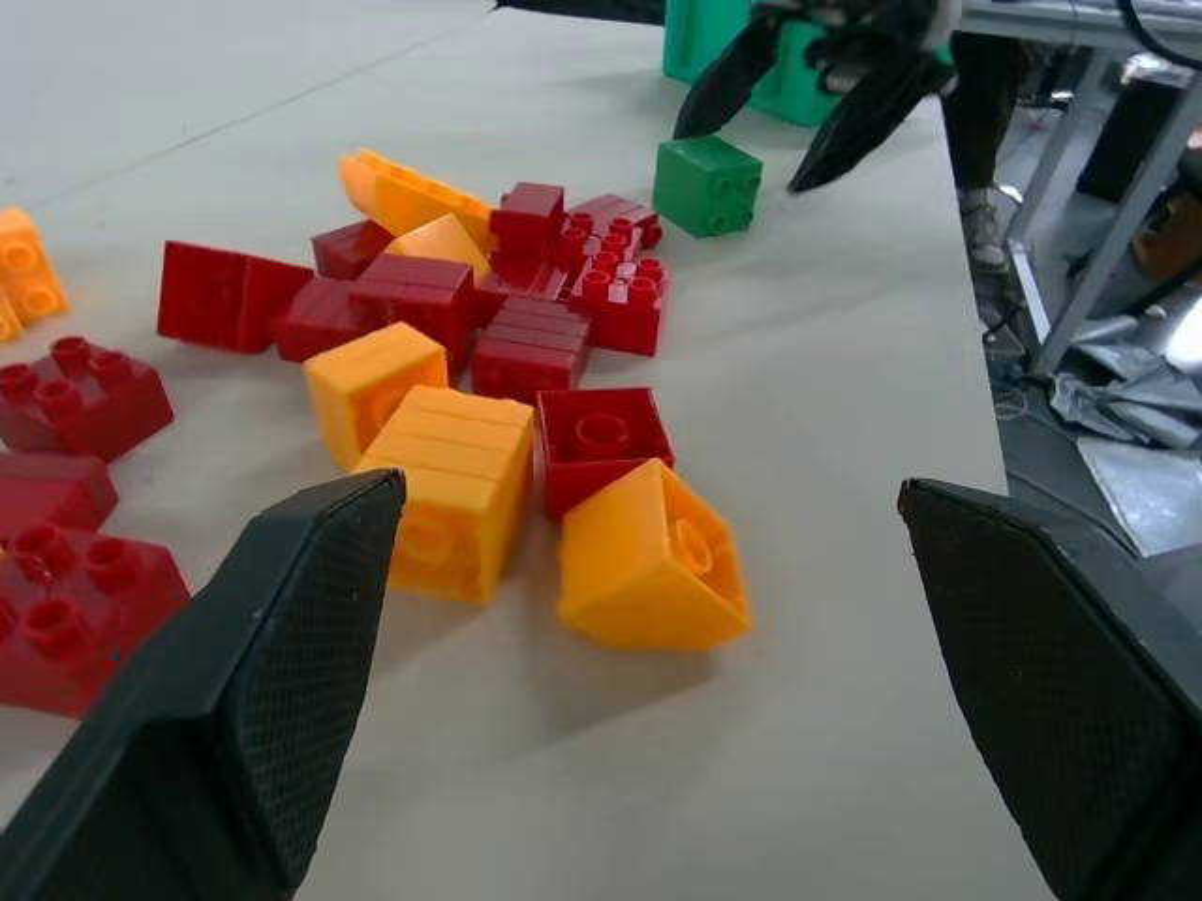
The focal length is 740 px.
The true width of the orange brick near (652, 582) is 0.04 meters.
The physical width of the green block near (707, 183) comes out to 0.05 meters.
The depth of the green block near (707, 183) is 0.31 meters.
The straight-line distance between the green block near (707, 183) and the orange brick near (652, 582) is 0.22 meters.
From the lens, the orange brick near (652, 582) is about 0.14 meters away.
